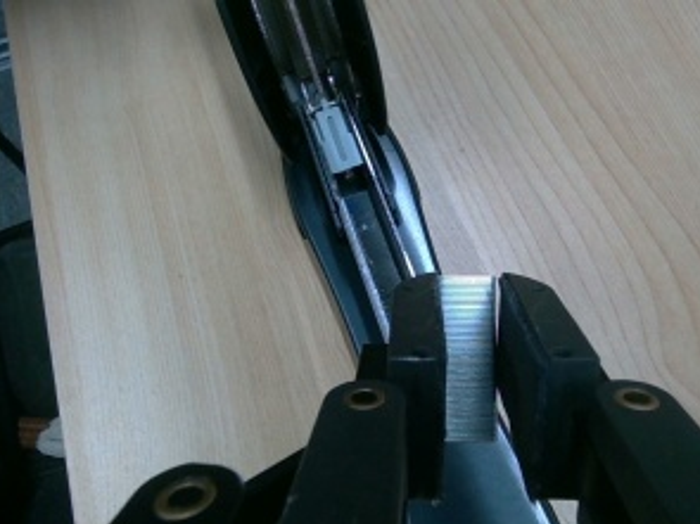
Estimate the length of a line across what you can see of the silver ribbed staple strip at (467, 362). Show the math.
Real span ≈ 3.3 cm
Edges: (467, 278), (467, 439)
Span in pixels = 439 − 278 = 161 px
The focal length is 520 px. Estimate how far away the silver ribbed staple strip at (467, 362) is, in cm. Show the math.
Depth = focal length × real span / span in pixels = 520 × 3.3 / 161 = 10.7 cm
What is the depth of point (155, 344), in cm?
20.8
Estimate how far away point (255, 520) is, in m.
0.06
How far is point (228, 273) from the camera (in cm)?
21.8
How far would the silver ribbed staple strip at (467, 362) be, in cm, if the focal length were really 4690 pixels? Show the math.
Depth = focal length × real span / span in pixels = 4690 × 3.3 / 161 = 96.1 cm
